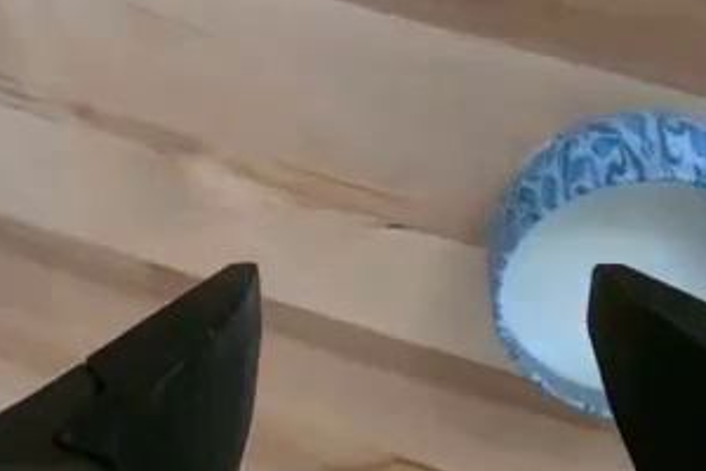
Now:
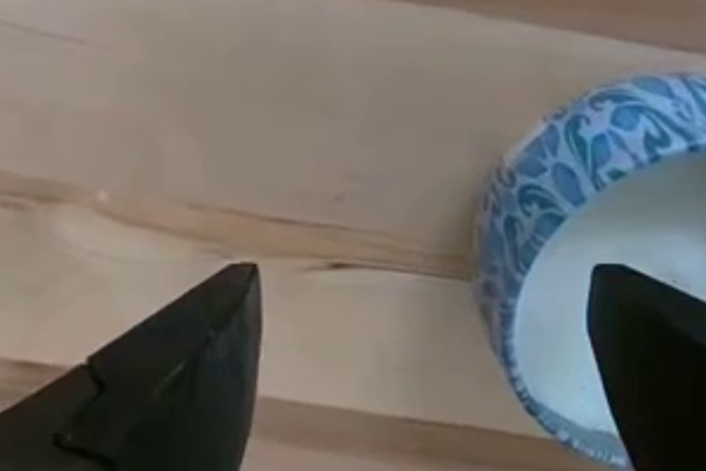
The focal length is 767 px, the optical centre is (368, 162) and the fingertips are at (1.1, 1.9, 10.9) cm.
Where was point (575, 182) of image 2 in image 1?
[554, 192]
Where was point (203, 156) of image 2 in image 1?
[298, 130]
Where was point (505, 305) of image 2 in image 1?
[496, 274]
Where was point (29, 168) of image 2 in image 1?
[176, 124]
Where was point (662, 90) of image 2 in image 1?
[638, 128]
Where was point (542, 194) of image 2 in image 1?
[532, 197]
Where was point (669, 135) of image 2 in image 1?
[627, 165]
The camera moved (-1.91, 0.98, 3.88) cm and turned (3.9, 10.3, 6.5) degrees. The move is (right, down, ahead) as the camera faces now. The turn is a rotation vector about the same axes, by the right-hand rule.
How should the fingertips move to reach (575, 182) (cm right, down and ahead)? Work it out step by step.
Match in image 1: (554, 192)
Lens distortion: small
Corrected for the turn = (554, 192) rotated by (-3.9, -10.3, -6.5) degrees = (418, 230)
Parallax in x = 418 - 575 = -157 px
Pixels from centre = 418 - 368 = 50 px
Depth = (focal length · move right - pixels from centre · move ahead) / parallax = (767 · (-1.91) - 50 · 3.88) / (-157) = (-1464.97 - 194) / (-157) = -1658.97 / (-157) = 10.6 cm
Right of the camera = (x - centre x) · depth / focal length = (575 - 368) · 10.6 / 767 = 2.9 cm
Down from the camera = (y - centre y) · depth / focal length = (182 - 162) · 10.6 / 767 = 0.3 cm
From the fingertips = (right, down, depth) - fingertips = (2.9, 0.3, 10.6) - (1.1, 1.9, 10.9) = (1.8, -1.6, -0.3) cm
Would the fingertips close on that exact spot? maybe
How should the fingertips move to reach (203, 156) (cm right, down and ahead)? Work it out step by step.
Match in image 1: (298, 130)
Lens distortion: small
Corrected for the turn = (298, 130) rotated by (-3.9, -10.3, -6.5) degrees = (155, 198)
Parallax in x = 155 - 203 = -48 px
Pixels from centre = 155 - 368 = -213 px
Depth = (focal length · move right - pixels from centre · move ahead) / parallax = (767 · (-1.91) - (-213) · 3.88) / (-48) = (-1464.97 - (-826.44)) / (-48) = -638.53 / (-48) = 13.3 cm
Right of the camera = (x - centre x) · depth / focal length = (203 - 368) · 13.3 / 767 = -2.9 cm
Down from the camera = (y - centre y) · depth / focal length = (156 - 162) · 13.3 / 767 = -0.1 cm
From the fingertips = (right, down, depth) - fingertips = (-2.9, -0.1, 13.3) - (1.1, 1.9, 10.9) = (-4.0, -2.0, 2.4) cm
Would the fingertips close on that exact spot? no
